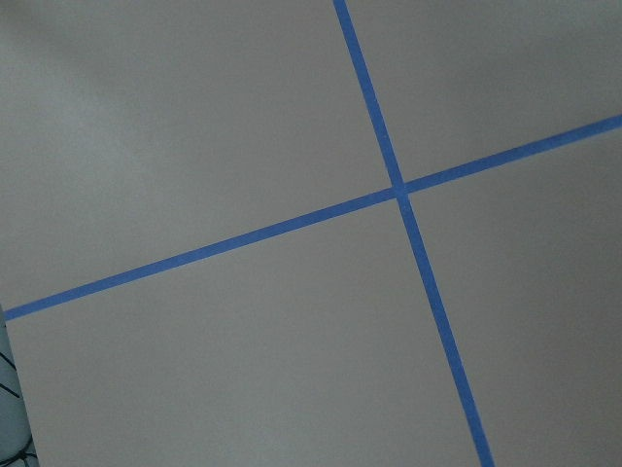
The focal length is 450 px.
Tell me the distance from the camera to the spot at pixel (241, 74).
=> About 406 mm
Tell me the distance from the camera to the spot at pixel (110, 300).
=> About 420 mm
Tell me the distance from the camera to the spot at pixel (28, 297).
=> About 434 mm
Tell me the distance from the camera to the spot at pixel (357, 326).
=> About 381 mm
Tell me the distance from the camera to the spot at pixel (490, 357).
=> About 362 mm
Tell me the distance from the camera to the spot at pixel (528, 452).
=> About 355 mm
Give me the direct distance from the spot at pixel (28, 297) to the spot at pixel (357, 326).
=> About 316 mm
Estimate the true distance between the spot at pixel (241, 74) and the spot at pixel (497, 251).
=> About 268 mm
